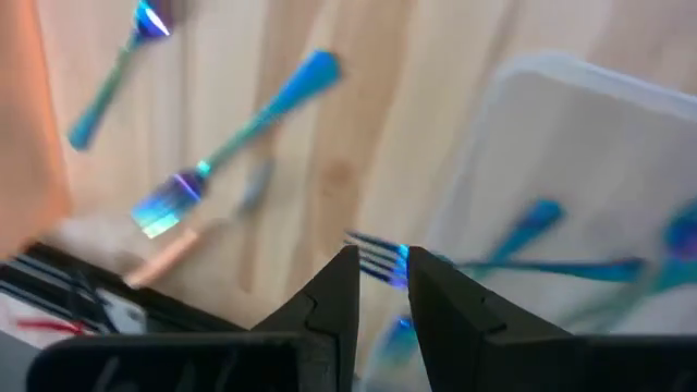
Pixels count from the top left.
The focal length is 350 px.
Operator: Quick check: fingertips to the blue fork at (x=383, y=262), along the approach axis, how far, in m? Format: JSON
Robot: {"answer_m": 0.13}
